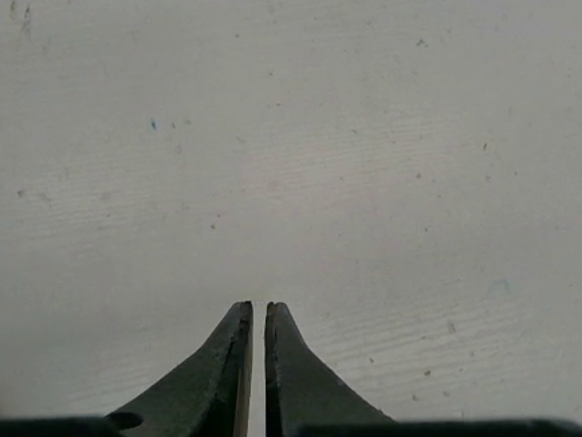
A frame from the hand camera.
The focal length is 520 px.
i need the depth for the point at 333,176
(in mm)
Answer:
~291 millimetres.
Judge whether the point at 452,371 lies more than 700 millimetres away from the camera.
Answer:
No.
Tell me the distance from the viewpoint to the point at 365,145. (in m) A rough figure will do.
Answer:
~0.29 metres.
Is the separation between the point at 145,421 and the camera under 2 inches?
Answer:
No.
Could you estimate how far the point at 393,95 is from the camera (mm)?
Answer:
~298 millimetres.
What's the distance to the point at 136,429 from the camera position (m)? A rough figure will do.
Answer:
~0.07 metres.
